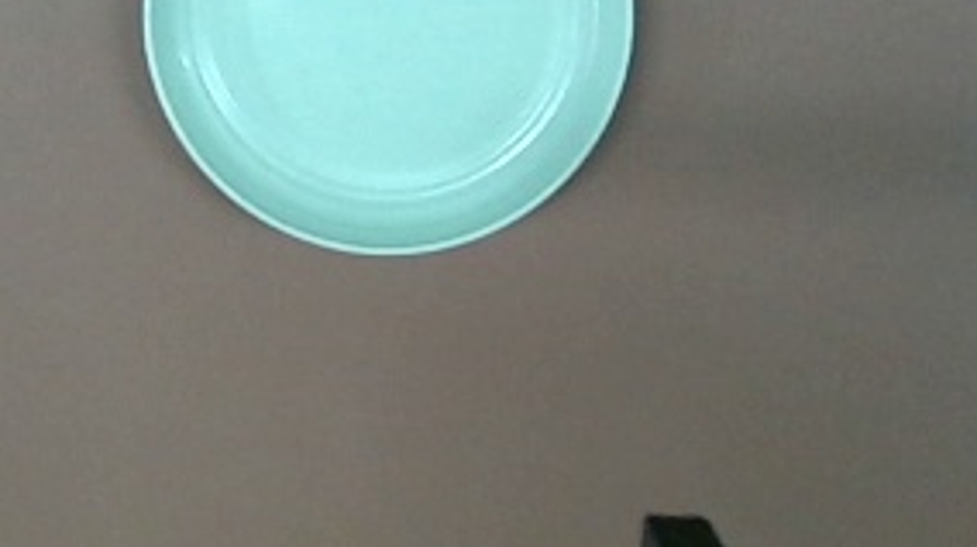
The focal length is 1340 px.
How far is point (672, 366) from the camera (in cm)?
60.2
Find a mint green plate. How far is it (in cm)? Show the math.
Position in the image: (387, 18)
Edge pixels: (146, 13), (631, 13)
Size in the image = 631 - 146 = 485 px
Real size ≈ 20.0 cm
Depth = focal length × real size / size in the image = 1340 × 20.0 / 485 = 55.3 cm
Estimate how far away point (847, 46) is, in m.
0.566
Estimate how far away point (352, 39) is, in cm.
57.0
